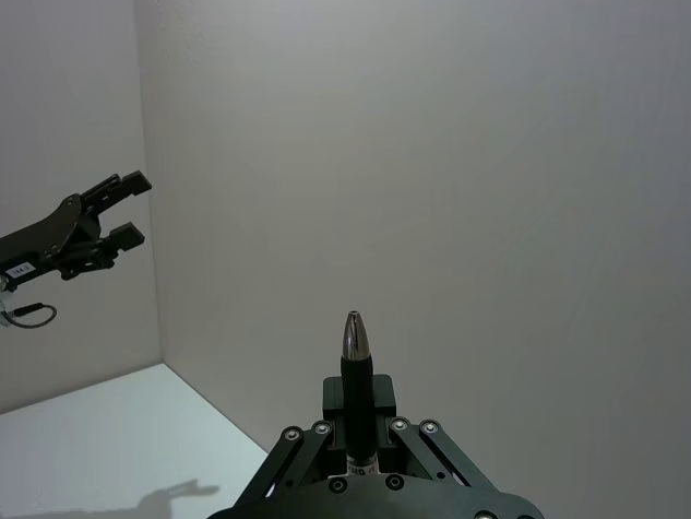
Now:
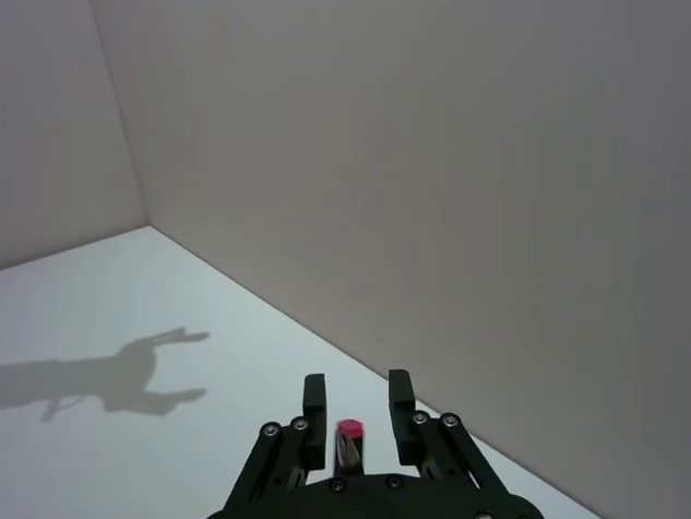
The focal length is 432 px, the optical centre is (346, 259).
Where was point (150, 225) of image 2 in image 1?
[163, 363]
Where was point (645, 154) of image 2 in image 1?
[547, 420]
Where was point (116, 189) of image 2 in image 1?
[138, 332]
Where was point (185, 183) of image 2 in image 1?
[205, 339]
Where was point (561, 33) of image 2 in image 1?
[494, 336]
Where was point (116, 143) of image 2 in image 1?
[145, 293]
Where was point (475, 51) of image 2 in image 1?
[442, 328]
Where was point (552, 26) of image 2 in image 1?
[488, 331]
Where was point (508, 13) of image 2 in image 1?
[462, 314]
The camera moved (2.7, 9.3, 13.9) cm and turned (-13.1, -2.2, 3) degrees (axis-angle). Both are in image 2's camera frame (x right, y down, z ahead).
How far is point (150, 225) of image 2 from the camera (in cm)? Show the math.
Match in image 1: (163, 363)
Lens distortion: small
With the camera's turn undone = (163, 363) rotated by (13.1, 2.2, -3) degrees = (190, 270)
Disparity in y = 270 - 225 = 45 px
Pixels from centre = 270 - 259 = 11 px
Depth = (focal length · move down - pixels from centre · move ahead) / disparity = (432 · 9.3 - 11 · 13.9) / 45 = (4017.6 - 152.9) / 45 = 3864.7 / 45 = 85.9 cm
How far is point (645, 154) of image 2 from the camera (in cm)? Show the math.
Match in image 1: (547, 420)
Lens distortion: small
With the camera's turn undone = (547, 420) rotated by (13.1, 2.2, -3) degrees = (562, 306)
Disparity in y = 306 - 154 = 152 px
Pixels from centre = 306 - 259 = 47 px
Depth = (focal length · move down - pixels from centre · move ahead) / disparity = (432 · 9.3 - 47 · 13.9) / 152 = (4017.6 - 653.3) / 152 = 3364.3 / 152 = 22.1 cm
